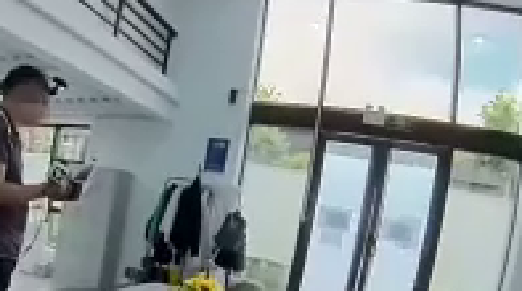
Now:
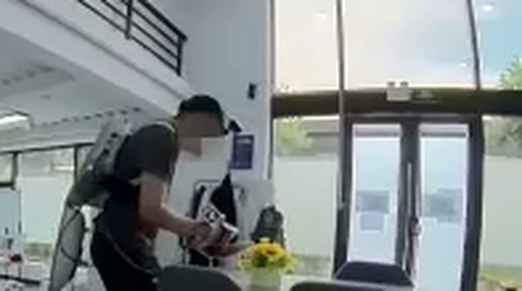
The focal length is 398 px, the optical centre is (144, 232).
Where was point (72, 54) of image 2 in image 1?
[59, 46]
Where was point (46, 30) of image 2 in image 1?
[32, 23]
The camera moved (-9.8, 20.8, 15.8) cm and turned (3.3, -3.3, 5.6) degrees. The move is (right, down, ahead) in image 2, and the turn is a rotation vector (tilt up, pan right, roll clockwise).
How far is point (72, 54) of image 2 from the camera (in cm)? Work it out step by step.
Match in image 1: (59, 46)
Lens distortion: too large to triangulate
Estimated depth: about 387.2 cm
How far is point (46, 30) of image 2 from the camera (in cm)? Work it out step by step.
Match in image 1: (32, 23)
Lens distortion: too large to triangulate
Estimated depth: about 346.5 cm
